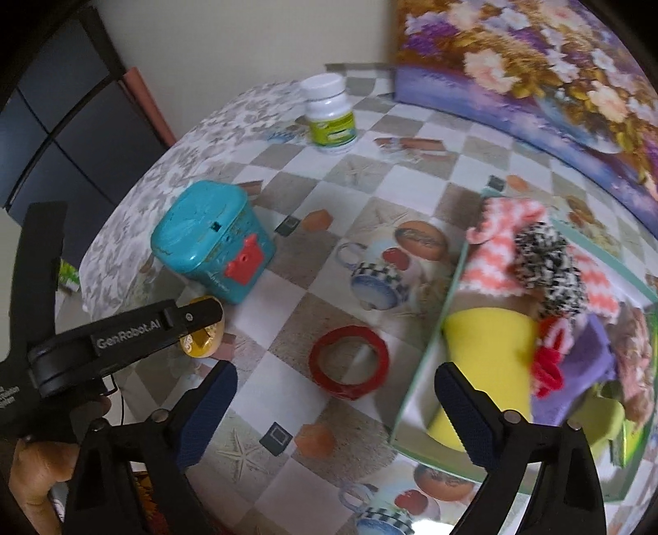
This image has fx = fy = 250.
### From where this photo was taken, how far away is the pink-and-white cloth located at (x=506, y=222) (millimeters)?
Around 156 mm.

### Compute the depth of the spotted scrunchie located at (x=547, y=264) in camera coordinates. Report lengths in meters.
Around 0.127 m.

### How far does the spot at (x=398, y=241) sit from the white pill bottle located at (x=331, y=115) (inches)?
It comes to 6.5 in.

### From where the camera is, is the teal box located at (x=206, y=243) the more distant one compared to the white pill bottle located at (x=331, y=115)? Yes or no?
no

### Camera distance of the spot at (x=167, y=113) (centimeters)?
90.5 cm, roughly.

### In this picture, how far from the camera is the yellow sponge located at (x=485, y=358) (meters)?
I'd say 0.136 m.

